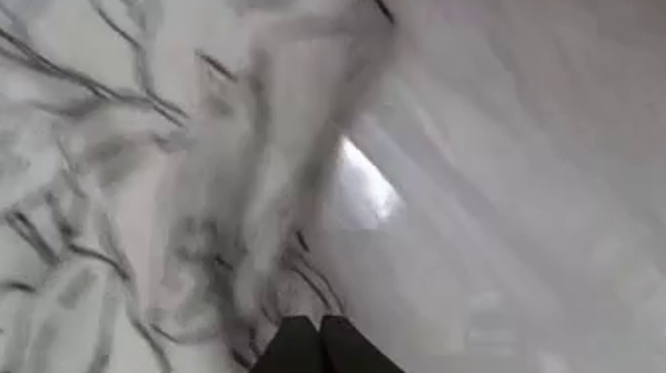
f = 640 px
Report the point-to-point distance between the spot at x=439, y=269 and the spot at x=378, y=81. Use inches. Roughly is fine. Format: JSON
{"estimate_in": 2}

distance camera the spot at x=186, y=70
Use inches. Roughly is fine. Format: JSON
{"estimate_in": 7}

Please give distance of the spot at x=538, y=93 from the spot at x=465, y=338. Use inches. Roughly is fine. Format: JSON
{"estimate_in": 3}

